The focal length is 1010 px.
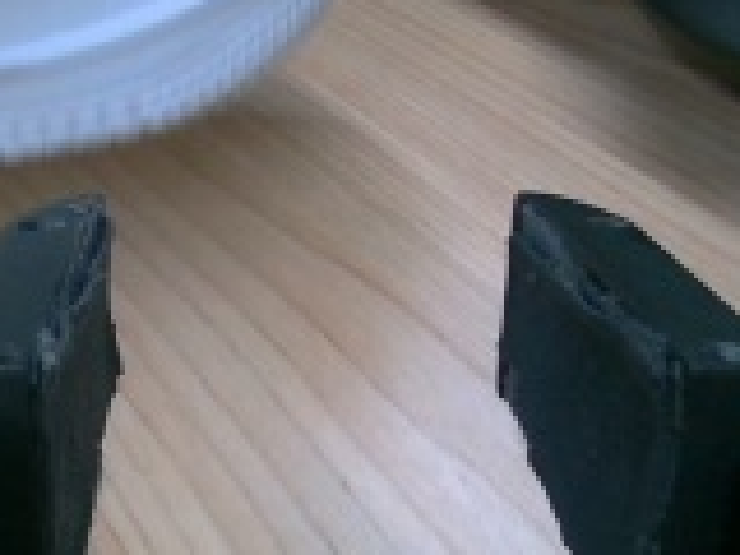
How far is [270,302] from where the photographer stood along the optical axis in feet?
0.675

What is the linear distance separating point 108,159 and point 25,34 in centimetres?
6.9

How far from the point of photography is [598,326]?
0.084 metres

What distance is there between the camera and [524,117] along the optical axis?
223 millimetres

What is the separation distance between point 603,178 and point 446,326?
0.046 metres

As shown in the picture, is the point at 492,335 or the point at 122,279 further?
the point at 122,279

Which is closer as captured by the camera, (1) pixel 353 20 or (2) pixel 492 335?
(2) pixel 492 335

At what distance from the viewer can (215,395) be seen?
19.5cm

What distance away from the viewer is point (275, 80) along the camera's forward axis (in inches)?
9.49

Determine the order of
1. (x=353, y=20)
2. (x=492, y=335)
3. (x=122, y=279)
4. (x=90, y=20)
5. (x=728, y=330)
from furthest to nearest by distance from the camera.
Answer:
(x=353, y=20), (x=122, y=279), (x=492, y=335), (x=90, y=20), (x=728, y=330)

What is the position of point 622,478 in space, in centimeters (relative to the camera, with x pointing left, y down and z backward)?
(-1.9, 1.5, -8.2)

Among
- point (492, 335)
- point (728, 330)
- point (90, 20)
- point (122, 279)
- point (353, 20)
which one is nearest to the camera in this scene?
point (728, 330)

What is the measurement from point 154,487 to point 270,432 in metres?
0.024

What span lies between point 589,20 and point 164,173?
0.340ft

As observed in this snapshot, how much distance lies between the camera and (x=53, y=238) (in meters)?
0.091

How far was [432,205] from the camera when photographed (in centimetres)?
21.3

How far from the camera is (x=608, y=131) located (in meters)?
0.217

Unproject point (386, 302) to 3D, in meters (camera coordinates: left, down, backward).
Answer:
(-0.002, 0.005, -0.202)

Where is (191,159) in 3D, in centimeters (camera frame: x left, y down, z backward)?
(4.2, -2.8, -23.1)

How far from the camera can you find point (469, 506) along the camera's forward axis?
177mm

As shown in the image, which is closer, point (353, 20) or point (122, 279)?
point (122, 279)

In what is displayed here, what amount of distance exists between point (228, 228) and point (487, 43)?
7.5 cm
